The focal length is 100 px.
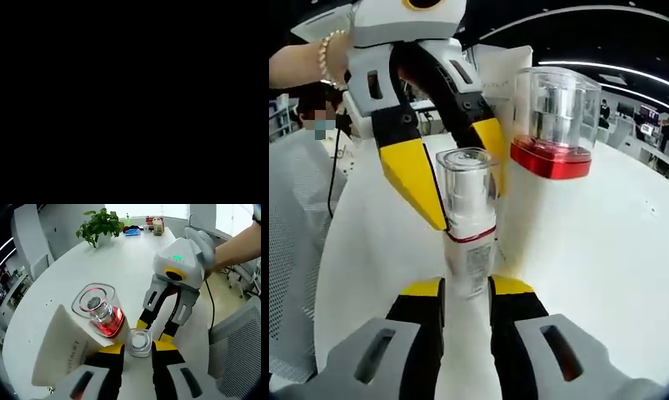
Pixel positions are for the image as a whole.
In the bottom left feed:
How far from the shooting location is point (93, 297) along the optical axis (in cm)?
8.5

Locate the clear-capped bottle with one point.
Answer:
[140, 341]

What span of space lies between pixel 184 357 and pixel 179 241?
22.2 centimetres

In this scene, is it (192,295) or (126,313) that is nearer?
(192,295)

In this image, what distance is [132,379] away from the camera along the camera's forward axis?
0.158 meters

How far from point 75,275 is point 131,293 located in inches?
13.16

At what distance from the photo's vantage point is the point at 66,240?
2.008m

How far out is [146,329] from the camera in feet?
0.544

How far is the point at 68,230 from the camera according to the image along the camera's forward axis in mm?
1772

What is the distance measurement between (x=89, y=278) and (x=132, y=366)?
0.378 metres

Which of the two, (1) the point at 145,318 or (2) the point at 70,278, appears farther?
(2) the point at 70,278

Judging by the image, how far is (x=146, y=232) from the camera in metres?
0.882

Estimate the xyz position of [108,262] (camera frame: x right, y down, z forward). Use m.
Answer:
(-0.114, -0.203, 0.470)

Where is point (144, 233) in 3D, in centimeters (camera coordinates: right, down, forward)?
(14.4, -71.0, 83.8)

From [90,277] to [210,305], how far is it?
152.9 cm

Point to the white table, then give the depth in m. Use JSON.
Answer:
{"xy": [120, 265], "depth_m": 0.433}

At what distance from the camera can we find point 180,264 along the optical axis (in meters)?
0.090

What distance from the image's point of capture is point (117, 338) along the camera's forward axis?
111 millimetres

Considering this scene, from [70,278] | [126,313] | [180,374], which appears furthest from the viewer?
[70,278]
